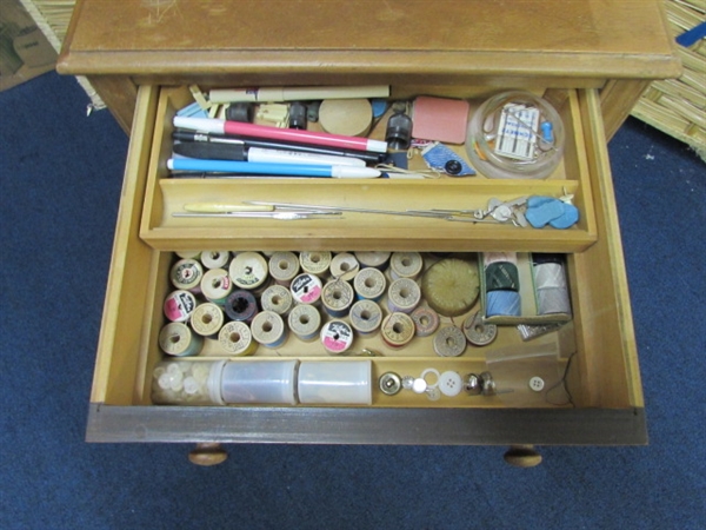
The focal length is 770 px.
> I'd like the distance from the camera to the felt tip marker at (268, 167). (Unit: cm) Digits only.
52.6
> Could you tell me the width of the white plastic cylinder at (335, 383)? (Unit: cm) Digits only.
2.9
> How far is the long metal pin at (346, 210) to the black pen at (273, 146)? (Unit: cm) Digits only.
7.2
